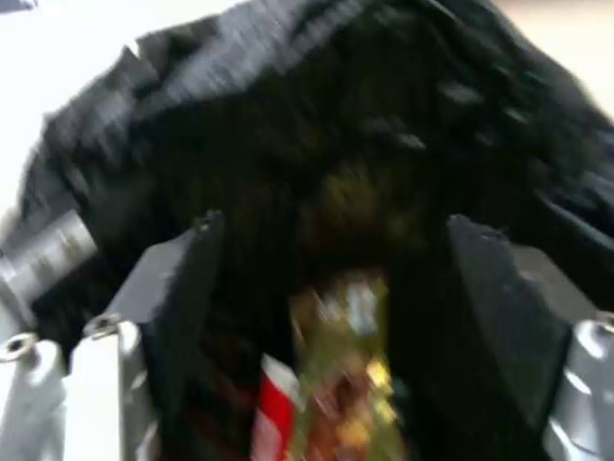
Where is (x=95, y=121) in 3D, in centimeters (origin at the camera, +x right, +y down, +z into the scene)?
(-9.1, -3.5, 15.3)

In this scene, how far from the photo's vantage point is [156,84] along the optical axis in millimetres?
161

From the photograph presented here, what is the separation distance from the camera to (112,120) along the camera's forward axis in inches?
6.06

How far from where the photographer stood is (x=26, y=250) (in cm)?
13.9

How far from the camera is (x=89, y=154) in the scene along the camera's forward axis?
0.151 meters

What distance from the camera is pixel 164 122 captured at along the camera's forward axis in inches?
6.36

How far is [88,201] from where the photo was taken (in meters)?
0.152

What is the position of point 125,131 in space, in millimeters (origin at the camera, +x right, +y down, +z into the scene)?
(-79, -32, 156)

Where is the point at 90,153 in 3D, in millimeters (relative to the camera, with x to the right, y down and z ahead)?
(-92, -24, 151)

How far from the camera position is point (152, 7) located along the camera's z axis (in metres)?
0.533

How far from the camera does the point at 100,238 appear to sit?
153 mm

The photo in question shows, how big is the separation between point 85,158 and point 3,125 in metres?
0.394

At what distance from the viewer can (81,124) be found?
152 millimetres

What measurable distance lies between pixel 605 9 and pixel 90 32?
662 millimetres
